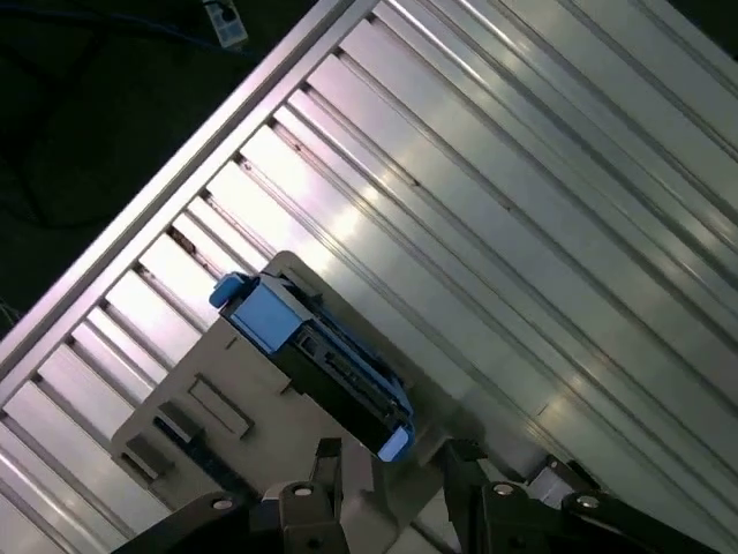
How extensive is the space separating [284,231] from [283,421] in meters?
0.150

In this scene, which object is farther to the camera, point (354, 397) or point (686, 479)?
point (686, 479)

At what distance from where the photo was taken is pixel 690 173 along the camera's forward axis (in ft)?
1.233

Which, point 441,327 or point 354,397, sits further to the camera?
point 441,327

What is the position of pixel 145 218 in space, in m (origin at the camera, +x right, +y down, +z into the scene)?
(-0.179, -0.052, 0.370)

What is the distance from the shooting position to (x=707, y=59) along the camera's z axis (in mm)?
375

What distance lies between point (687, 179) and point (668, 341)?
0.444 feet

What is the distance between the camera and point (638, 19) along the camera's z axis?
1.232ft

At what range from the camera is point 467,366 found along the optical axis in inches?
14.50

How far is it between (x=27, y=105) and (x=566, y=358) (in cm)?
142.9

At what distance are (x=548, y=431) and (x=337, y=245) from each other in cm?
22.6

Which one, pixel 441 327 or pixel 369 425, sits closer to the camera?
pixel 369 425

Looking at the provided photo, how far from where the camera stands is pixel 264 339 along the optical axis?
206 mm

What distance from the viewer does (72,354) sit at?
1.191 ft

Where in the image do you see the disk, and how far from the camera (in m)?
(317, 364), 0.211 m

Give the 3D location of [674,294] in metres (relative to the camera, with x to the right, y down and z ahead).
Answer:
(0.252, 0.010, 0.371)

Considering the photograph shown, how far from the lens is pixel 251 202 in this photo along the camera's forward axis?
0.370 meters

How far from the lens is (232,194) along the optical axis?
0.370 m
